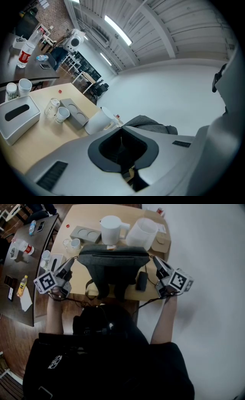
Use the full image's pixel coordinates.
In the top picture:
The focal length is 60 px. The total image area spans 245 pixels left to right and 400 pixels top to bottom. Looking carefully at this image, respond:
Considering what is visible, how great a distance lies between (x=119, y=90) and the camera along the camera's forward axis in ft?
6.62

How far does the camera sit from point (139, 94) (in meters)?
1.19

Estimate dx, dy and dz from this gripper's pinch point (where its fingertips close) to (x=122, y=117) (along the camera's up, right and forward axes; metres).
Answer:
(-0.353, 0.023, 0.930)

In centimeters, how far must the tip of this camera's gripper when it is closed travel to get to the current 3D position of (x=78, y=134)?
39.5

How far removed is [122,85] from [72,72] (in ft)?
11.40

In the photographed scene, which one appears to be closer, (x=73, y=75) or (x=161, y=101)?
(x=161, y=101)

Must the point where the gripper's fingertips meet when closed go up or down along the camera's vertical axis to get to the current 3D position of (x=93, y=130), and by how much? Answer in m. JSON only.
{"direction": "down", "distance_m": 0.205}

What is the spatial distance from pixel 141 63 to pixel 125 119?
7.595ft

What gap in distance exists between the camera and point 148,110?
801 mm

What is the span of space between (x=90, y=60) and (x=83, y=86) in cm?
225.5

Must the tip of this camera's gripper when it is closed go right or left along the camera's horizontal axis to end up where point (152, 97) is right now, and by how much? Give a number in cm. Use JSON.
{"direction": "right", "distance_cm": 52.9}

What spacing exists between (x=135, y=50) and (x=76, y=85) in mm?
3181

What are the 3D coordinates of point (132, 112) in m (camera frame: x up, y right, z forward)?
(-0.279, 0.209, 0.974)

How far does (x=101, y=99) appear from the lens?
2.74m

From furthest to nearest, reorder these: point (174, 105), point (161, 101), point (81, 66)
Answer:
point (81, 66) → point (161, 101) → point (174, 105)

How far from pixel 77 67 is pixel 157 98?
5.22 m

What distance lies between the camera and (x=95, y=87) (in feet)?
10.62

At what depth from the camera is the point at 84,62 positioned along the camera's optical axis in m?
3.62

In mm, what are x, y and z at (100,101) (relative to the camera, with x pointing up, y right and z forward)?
(-238, -1023, 2727)

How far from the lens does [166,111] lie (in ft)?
1.97

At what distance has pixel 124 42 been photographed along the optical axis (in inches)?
76.85

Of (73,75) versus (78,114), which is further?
(73,75)

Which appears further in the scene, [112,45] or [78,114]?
[112,45]

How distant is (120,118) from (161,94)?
0.84m

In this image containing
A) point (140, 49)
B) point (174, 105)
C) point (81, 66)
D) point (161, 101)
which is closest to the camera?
point (174, 105)

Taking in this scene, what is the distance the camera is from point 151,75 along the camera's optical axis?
1.35 metres

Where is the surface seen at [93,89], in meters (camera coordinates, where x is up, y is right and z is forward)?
(0.386, -1.487, 3.000)
